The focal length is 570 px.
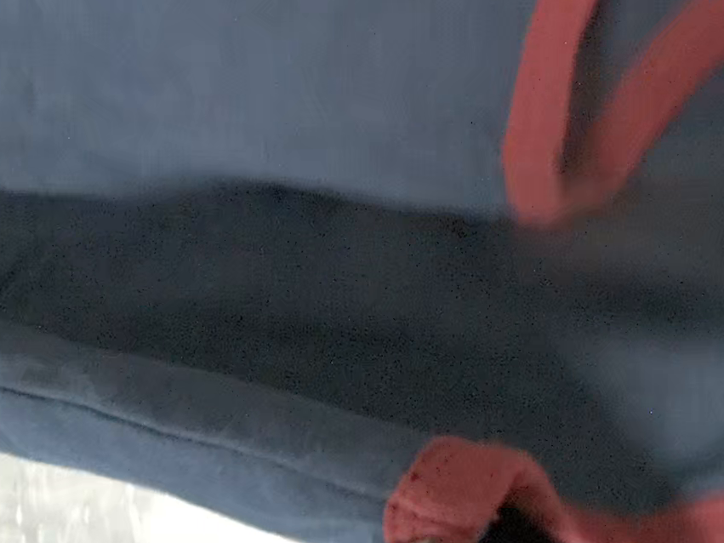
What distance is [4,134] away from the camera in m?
0.258

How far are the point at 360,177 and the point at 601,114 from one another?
7.4 centimetres

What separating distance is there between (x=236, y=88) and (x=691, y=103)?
0.455 ft

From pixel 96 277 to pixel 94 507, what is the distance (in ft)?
0.333

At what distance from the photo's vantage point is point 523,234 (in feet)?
0.526

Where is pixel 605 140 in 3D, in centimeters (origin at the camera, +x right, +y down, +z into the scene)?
(6.4, -3.3, 14.2)

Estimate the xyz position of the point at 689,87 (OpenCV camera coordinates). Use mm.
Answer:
(82, -43, 130)

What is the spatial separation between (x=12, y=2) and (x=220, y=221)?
11.8cm

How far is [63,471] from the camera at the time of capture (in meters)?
0.288

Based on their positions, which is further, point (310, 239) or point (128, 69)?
point (128, 69)

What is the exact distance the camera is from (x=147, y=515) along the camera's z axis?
0.266 m

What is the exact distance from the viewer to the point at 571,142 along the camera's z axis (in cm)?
14.6

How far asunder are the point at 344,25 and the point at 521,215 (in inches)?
2.94

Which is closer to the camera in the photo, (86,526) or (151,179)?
(151,179)

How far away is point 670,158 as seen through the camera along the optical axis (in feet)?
0.451

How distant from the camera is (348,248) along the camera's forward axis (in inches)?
7.42

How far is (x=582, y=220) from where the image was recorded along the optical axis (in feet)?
0.498

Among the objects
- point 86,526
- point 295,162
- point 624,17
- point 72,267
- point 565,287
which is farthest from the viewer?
point 86,526

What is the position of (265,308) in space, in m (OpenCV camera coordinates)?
(-0.031, 0.012, 0.207)

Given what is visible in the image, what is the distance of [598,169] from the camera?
14.5cm

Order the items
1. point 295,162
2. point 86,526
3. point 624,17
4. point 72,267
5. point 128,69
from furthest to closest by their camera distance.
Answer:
point 86,526 → point 72,267 → point 128,69 → point 295,162 → point 624,17

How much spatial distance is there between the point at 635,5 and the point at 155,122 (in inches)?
6.40
